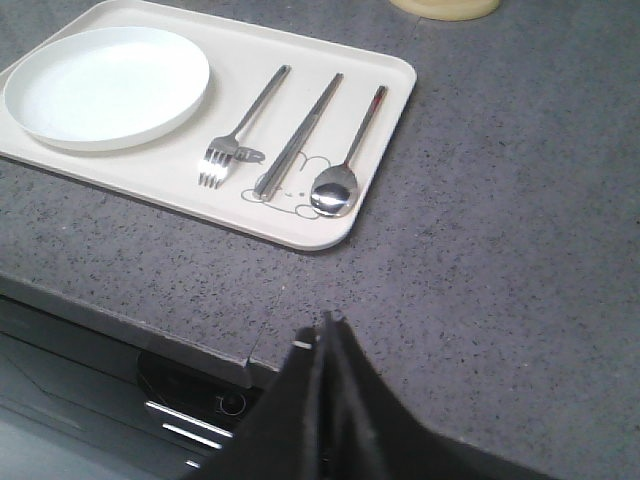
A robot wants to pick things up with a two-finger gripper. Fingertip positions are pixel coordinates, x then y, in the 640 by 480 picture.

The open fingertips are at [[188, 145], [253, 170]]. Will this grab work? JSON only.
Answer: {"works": true}

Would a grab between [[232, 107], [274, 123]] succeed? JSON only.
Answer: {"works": true}

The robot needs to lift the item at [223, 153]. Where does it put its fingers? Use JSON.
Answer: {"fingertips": [[231, 122], [259, 131]]}

